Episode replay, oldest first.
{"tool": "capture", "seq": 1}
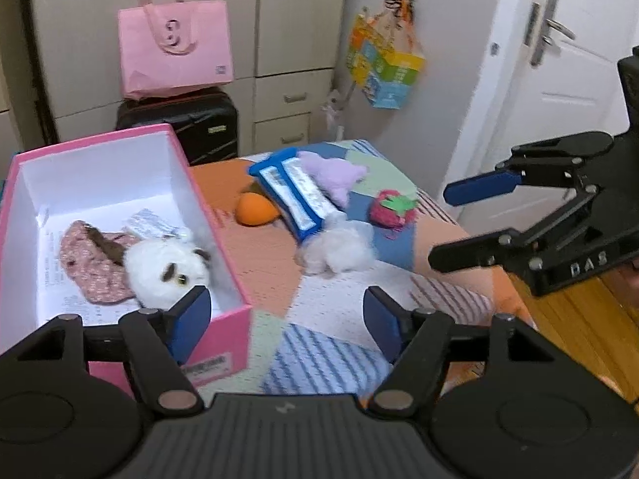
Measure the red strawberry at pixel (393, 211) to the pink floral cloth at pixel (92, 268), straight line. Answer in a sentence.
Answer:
I get 36.6 centimeters.
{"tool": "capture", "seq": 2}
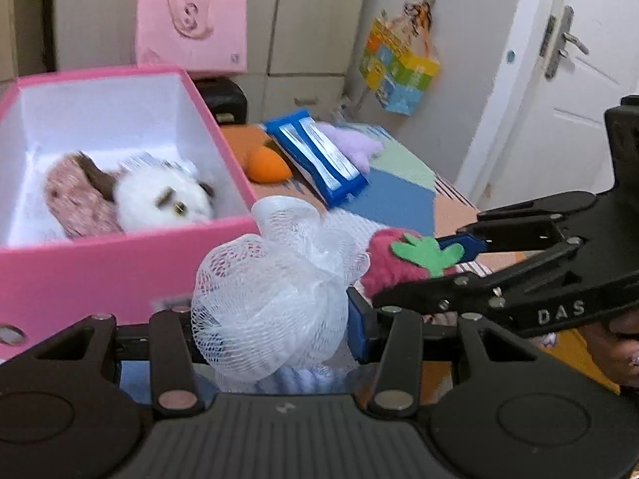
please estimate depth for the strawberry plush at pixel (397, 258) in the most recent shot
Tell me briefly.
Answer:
Estimated at 17.5 centimeters.
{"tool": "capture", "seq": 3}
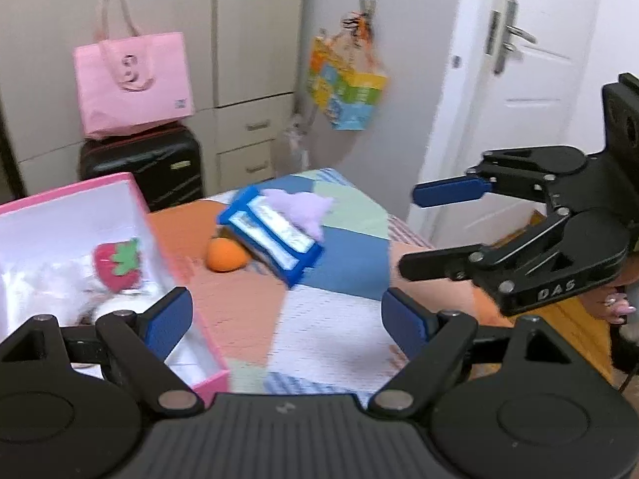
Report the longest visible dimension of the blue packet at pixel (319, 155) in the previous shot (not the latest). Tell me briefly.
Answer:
12.8 centimeters end to end.
